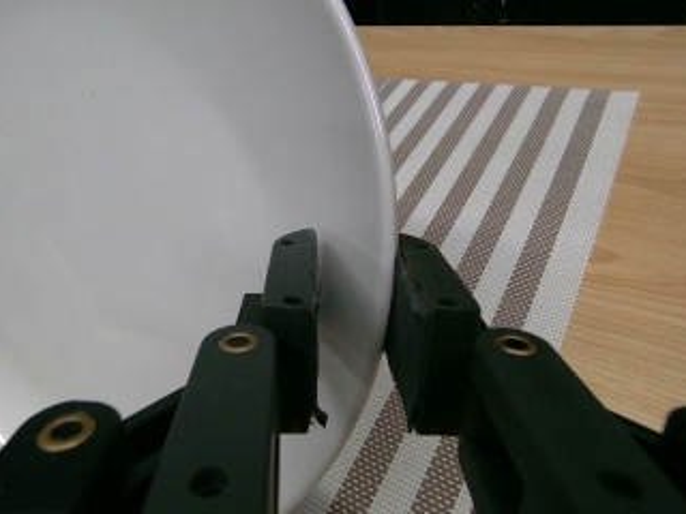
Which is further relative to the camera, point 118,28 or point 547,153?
point 547,153

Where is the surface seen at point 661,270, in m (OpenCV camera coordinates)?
(0.127, 0.006, 0.194)

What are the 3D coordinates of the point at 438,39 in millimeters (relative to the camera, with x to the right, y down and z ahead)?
(79, -183, 396)

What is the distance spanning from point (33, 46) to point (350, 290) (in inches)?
5.19

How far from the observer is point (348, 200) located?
0.312 feet

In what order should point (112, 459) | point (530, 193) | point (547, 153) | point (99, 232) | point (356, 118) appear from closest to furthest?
point (112, 459), point (356, 118), point (99, 232), point (530, 193), point (547, 153)

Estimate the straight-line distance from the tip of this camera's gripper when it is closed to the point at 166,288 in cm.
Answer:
6.3

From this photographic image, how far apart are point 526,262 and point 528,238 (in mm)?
15

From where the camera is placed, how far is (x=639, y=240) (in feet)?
0.677

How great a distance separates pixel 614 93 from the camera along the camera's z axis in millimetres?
291

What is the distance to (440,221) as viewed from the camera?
0.774 ft

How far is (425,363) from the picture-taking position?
7.6cm

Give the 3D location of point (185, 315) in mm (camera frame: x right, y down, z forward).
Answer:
(-48, 18, 138)

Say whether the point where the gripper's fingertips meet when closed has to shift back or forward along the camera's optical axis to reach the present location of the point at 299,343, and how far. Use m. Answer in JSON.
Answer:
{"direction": "back", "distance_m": 0.038}

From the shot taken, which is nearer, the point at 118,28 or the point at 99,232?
the point at 118,28

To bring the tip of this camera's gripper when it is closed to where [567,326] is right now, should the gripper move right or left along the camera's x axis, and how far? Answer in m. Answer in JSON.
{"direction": "right", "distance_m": 0.084}

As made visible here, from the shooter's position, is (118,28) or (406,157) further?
(406,157)

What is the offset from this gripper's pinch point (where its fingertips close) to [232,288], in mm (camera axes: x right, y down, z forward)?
(-31, 0, 11)

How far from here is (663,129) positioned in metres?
0.258

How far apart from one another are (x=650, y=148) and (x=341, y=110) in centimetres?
22.4

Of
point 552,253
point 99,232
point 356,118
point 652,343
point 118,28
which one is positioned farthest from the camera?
point 552,253

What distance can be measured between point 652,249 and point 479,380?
6.77 inches

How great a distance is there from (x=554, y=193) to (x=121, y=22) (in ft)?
0.664

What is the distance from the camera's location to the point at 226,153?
116 mm

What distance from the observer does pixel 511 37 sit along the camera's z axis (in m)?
0.373

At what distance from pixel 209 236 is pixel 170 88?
41mm

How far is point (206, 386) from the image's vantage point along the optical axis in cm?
6.0
